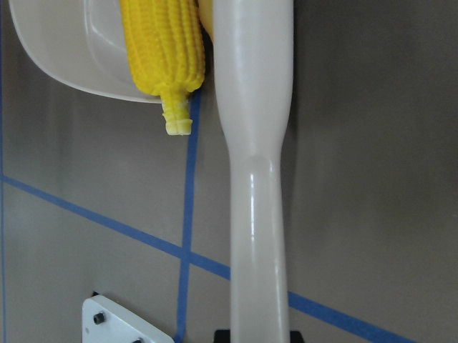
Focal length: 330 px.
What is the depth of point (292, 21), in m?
0.152
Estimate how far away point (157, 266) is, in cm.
29.7
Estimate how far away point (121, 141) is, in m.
0.316
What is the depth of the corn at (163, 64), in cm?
22.9
